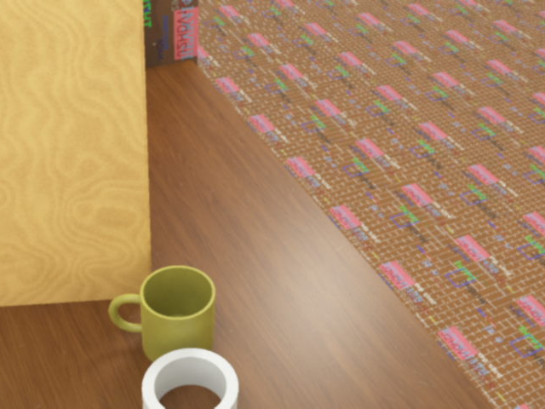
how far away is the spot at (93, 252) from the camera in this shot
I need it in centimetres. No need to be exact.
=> The spot at (93, 252) sits about 92 cm away.
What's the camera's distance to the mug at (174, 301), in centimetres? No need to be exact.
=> Depth: 94 cm.
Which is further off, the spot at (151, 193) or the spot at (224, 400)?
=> That would be the spot at (151, 193).
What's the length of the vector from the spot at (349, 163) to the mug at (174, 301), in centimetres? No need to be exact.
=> Estimated: 190 cm.
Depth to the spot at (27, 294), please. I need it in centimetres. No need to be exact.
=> Roughly 94 cm.
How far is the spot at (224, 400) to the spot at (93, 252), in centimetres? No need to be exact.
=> About 24 cm, straight-line.
